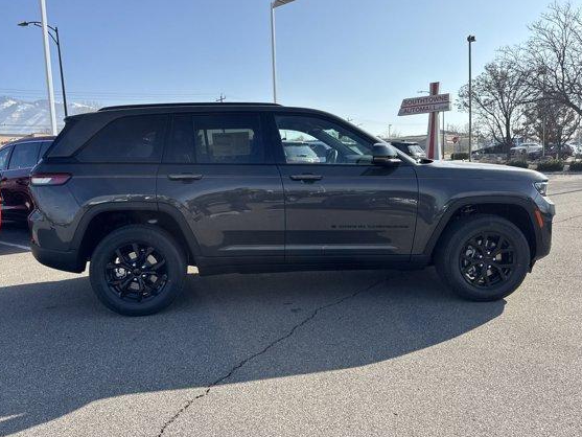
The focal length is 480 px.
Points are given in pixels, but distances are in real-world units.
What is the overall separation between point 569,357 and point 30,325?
14.5 ft

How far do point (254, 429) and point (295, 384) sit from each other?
0.55 m

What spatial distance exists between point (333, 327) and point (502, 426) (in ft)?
5.39

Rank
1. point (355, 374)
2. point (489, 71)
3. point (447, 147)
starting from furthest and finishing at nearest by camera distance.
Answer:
point (447, 147) > point (489, 71) > point (355, 374)

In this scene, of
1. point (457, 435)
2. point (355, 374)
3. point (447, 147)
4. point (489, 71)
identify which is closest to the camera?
point (457, 435)

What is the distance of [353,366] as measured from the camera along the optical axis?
345cm

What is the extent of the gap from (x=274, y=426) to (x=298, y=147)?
8.27ft

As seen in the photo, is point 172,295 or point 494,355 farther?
point 172,295

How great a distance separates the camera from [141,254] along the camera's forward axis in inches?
174

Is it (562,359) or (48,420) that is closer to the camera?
(48,420)

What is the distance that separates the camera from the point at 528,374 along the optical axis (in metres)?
3.30

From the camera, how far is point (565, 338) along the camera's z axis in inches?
153

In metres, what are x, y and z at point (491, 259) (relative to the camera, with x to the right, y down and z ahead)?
(1.90, 0.39, 4.65)

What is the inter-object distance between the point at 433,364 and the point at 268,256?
5.62 ft

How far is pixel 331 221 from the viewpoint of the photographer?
4421 millimetres

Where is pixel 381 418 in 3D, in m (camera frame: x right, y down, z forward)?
(0.52, 1.15, 2.81)

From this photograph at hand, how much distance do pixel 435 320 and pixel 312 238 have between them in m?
1.28

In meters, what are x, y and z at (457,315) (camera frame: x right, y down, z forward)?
(1.49, 0.87, 4.39)

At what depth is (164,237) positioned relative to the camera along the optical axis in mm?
4378

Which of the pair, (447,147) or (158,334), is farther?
(447,147)

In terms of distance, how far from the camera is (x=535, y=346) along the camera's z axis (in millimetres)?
3734

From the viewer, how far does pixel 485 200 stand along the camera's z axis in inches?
177

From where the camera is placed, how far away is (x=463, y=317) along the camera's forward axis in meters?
4.34
